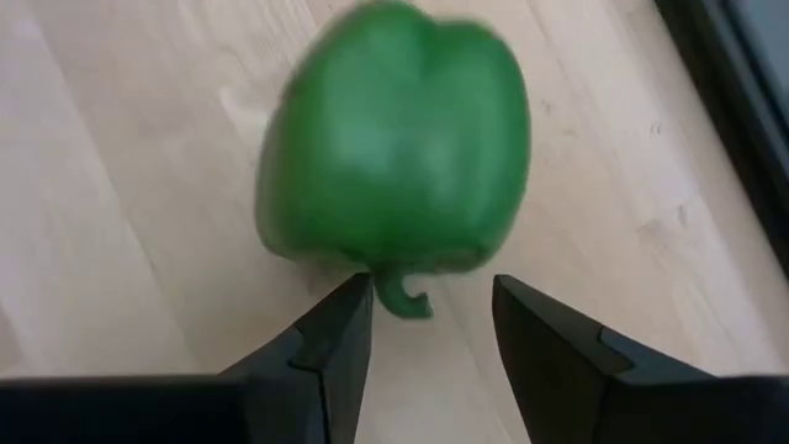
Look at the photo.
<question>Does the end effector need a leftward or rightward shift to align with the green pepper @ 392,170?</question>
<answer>left</answer>
